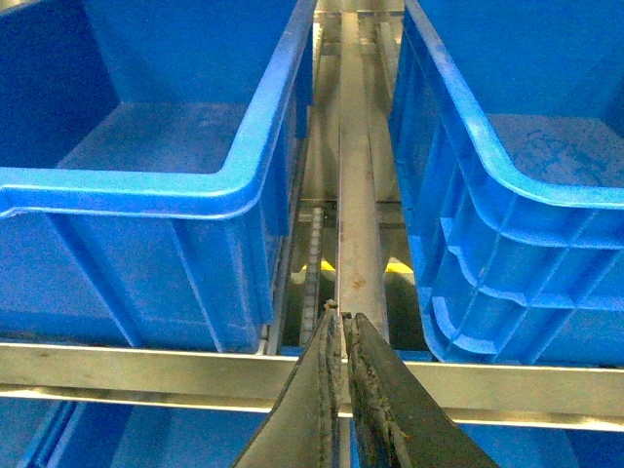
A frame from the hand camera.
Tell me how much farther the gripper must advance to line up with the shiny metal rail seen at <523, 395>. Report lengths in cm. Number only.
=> 10.5
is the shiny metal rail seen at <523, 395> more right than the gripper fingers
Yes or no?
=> Yes.
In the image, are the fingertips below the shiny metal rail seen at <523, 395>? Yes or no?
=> No.
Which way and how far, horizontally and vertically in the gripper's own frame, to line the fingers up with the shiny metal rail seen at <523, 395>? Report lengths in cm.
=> right 14.1, down 16.3
